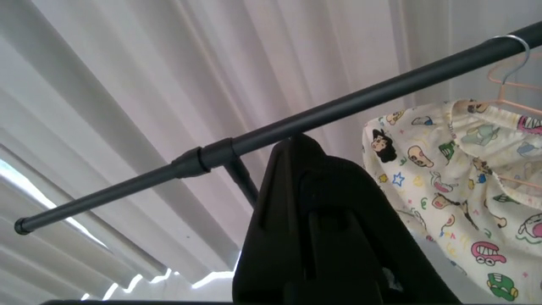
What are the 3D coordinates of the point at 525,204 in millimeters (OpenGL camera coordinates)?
(358, -70, -381)

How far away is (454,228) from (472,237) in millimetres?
33

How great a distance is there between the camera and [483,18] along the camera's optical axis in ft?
2.122

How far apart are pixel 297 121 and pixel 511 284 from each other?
50.5 cm

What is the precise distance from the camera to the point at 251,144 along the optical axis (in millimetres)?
361

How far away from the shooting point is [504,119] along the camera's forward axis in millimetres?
370

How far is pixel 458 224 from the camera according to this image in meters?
0.541

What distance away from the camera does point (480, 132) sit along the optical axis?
0.394 m

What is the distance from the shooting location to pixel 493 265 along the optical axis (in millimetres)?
515

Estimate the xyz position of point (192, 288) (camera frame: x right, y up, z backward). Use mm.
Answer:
(-399, -714, -1466)

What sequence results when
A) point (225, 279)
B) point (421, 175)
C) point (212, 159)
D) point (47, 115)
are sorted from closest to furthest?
1. point (212, 159)
2. point (421, 175)
3. point (47, 115)
4. point (225, 279)

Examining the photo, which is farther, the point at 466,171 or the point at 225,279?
the point at 225,279

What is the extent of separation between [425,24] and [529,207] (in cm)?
49.7

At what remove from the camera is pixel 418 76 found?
1.061ft

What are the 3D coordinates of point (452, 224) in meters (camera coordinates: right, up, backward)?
(0.367, -0.140, -0.546)

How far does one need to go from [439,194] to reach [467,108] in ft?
0.683

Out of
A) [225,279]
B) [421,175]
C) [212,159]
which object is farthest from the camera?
[225,279]

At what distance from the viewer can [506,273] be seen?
0.500m

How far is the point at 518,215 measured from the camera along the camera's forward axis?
1.364ft

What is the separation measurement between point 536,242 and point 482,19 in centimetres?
52.1

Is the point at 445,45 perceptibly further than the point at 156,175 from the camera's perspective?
Yes

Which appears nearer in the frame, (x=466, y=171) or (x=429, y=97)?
(x=466, y=171)

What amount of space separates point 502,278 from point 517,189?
0.733 feet
